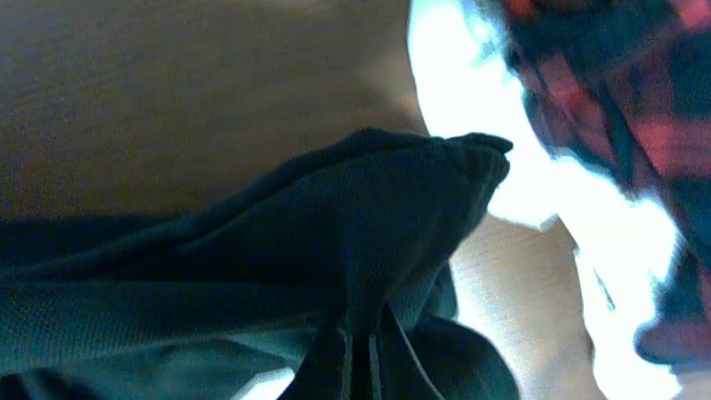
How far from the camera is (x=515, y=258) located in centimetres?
26.3

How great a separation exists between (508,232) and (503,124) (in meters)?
0.074

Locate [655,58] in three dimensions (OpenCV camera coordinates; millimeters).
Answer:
(145, -68, 184)

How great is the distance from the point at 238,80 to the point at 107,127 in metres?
0.090

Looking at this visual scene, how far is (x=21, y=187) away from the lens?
0.255 metres

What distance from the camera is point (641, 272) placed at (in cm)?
22.9

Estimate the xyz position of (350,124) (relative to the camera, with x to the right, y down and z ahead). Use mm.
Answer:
(-3, -49, 251)

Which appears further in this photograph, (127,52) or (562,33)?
(127,52)

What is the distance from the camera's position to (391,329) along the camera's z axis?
0.257 feet

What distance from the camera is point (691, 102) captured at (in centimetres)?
18.2

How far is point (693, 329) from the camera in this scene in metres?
0.211

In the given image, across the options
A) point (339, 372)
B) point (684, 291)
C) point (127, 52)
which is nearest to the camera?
point (339, 372)

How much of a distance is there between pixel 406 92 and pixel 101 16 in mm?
196

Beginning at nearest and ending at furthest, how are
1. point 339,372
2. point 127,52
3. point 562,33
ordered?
point 339,372, point 562,33, point 127,52

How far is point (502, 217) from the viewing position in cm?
25.8

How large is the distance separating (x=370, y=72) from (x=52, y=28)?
0.653ft

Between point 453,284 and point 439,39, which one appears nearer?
point 439,39

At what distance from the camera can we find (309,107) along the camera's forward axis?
9.84 inches

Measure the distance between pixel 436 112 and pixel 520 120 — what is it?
5.0 cm

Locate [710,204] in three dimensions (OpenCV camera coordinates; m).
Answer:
(0.173, 0.002, 0.187)

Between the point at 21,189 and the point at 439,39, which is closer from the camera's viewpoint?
the point at 439,39

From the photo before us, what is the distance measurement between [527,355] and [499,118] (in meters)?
0.167

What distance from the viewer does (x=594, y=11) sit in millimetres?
178
